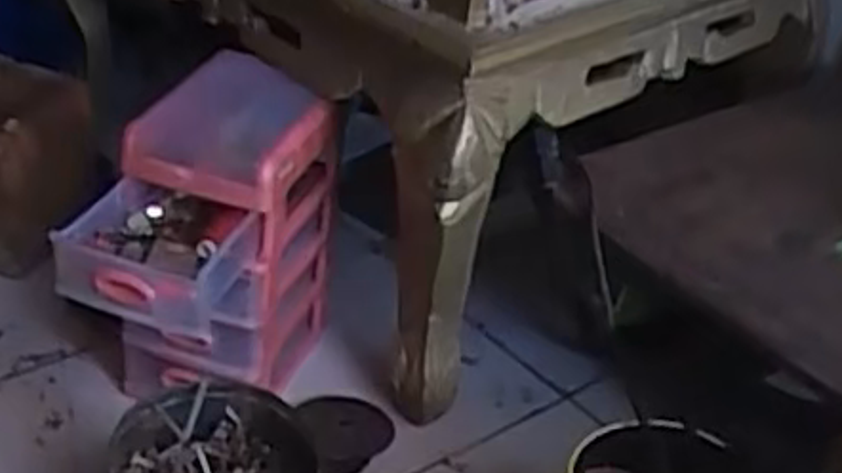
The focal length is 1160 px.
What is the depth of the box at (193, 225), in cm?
97.7
